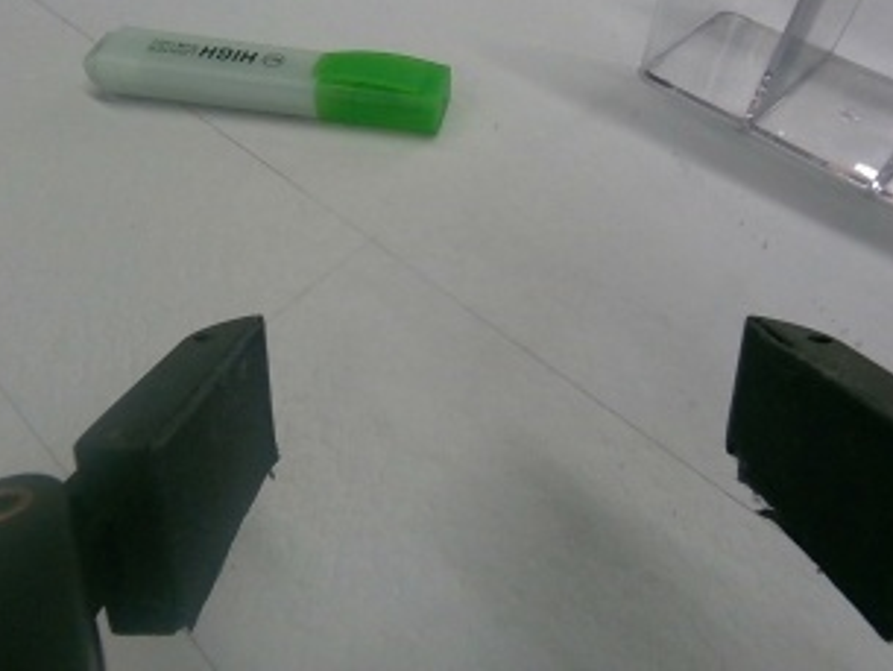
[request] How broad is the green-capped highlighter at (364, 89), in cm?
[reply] My estimate is 2.0 cm.
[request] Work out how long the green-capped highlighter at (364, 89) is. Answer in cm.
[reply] That's around 12.0 cm.
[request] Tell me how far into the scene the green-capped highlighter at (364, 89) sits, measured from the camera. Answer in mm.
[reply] Approximately 196 mm.
